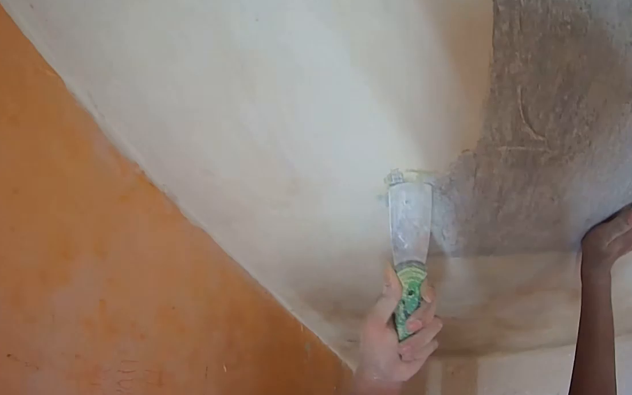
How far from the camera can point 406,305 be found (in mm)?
323

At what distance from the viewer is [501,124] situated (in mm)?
243

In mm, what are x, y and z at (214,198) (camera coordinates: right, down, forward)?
(-107, 0, 363)

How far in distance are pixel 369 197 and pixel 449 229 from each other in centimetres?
11.6

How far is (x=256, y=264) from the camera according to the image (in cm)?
50.9

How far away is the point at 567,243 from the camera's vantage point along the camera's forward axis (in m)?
0.39

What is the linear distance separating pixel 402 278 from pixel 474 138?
0.474 feet

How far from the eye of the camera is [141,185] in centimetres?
31.1

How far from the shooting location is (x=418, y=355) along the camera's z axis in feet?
1.06

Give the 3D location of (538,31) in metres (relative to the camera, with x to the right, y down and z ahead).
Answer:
(0.136, -0.108, 0.170)

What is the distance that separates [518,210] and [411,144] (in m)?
0.16

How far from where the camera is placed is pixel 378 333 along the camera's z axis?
0.32 meters

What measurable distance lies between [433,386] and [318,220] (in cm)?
130.1

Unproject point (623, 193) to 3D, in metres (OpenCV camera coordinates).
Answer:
(0.344, -0.018, 0.283)

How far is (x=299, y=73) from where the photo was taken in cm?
22.5

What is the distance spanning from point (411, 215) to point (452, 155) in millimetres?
71

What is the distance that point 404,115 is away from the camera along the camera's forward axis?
251 millimetres

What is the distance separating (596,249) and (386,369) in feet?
1.01
